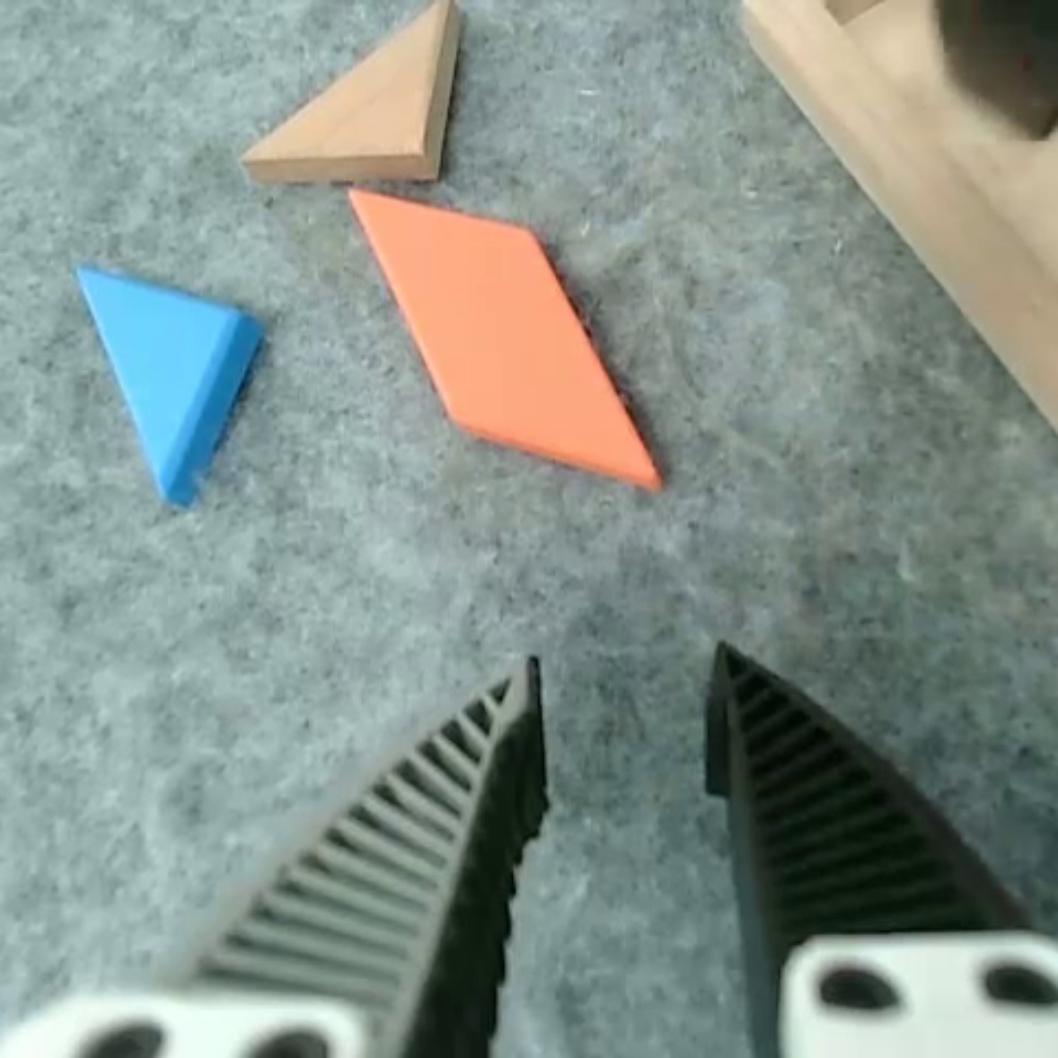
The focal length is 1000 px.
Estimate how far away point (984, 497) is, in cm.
15.8
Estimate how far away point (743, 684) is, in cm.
11.9
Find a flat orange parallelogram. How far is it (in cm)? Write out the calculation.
Location: (501, 331)
Edge pixels: (433, 376), (571, 303)
Apparent span = √((571 − 433)² + (376 − 303)²) = 156 px
Actual span ≈ 2.6 cm
Distance = focal length × actual span ÷ apparent span = 1000 × 2.6 ÷ 156 = 16.7 cm
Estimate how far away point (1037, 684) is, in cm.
15.2
